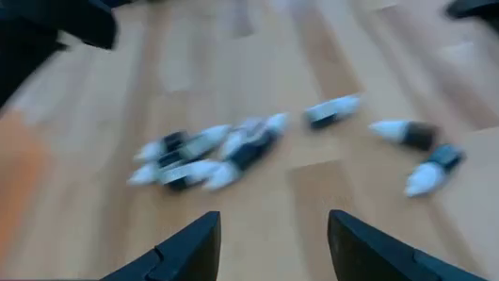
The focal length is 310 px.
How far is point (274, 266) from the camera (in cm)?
21.1
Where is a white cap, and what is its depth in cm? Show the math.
Position in the image: (427, 177)
Opposite edges: (408, 196), (439, 165)
Apparent span = √((439 - 408)² + (196 - 165)²) = 44 px
Actual span ≈ 3.0 cm
Distance = focal length × actual span / apparent span = 310 × 3.0 / 44 = 21.1 cm
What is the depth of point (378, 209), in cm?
22.0
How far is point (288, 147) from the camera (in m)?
0.272
